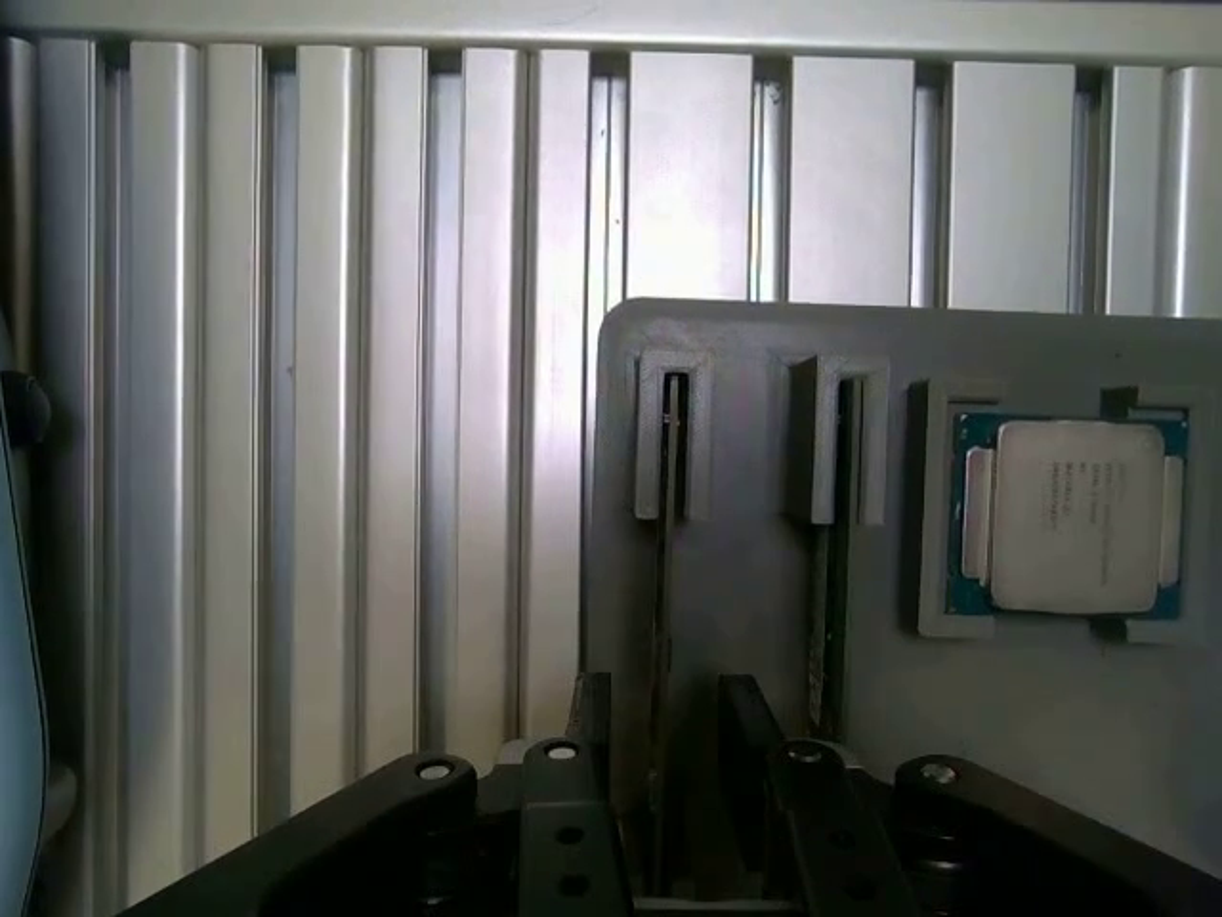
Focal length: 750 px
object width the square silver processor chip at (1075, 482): 38 millimeters.
